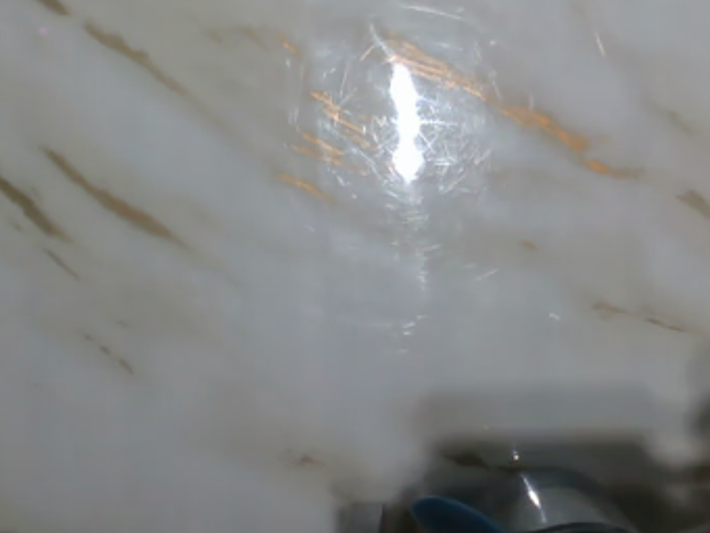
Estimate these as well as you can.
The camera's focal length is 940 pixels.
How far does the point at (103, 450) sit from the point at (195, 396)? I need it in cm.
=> Approximately 4.8 cm
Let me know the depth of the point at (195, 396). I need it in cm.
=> Approximately 43.0 cm
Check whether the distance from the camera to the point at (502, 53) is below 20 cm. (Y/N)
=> N
